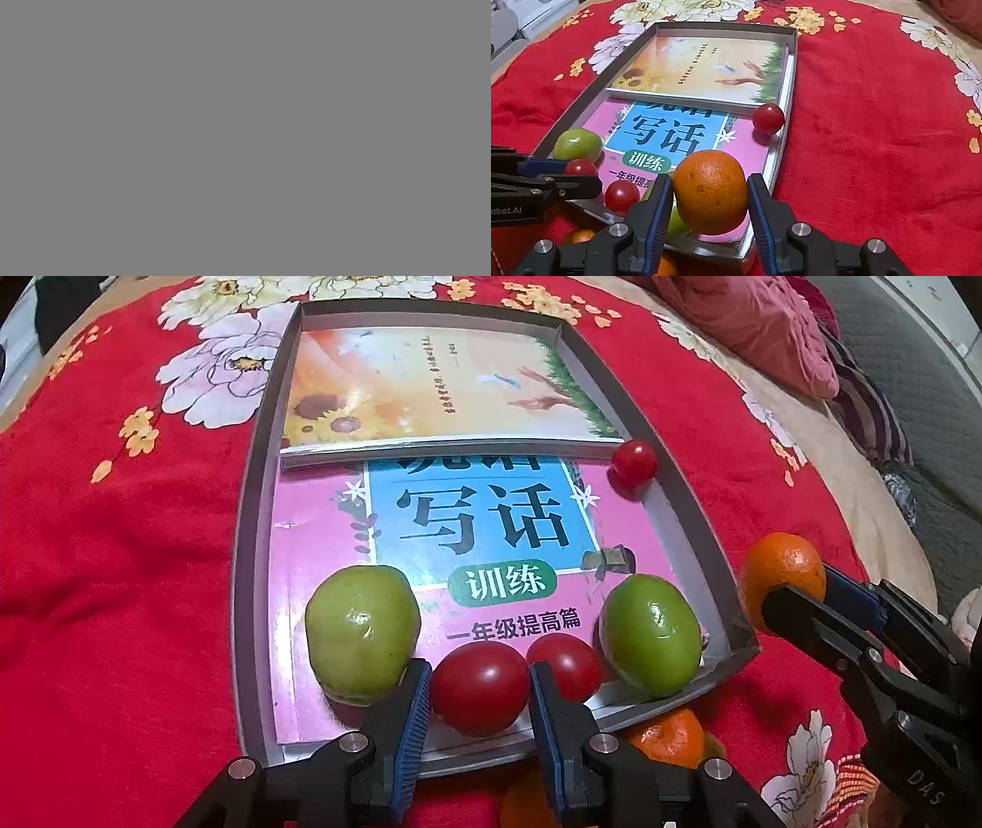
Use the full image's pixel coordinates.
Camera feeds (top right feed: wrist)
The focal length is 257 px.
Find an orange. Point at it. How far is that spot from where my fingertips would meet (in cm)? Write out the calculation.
Where the fingertips would meet: at (713, 185), depth ≈ 12.9 cm
Orange: at (710, 191), depth ≈ 10.5 cm
Ahead = object depth - fingertip depth = 10.5 - 12.9 = -2.4 cm
Right of the fingertips ≈ -0.2 cm
Down from the fingertips ≈ -0.4 cm
Straight-line distance = √(ahead² + right² + down²) = √((-2.4)² + (-0.2)² + (-0.4)²) = 2.4 cm
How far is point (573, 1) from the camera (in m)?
1.351
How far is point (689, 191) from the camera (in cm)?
10.8
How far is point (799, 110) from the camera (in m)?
0.248
